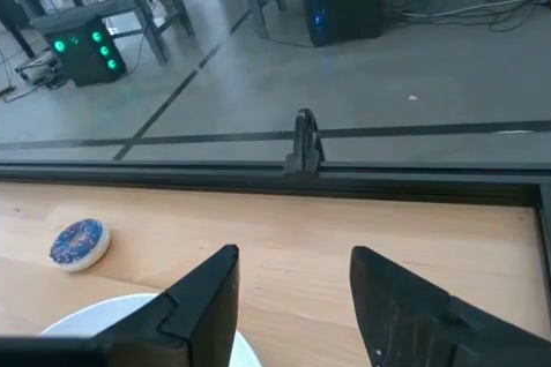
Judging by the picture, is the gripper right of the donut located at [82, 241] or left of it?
right

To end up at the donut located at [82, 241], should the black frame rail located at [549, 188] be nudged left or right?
left

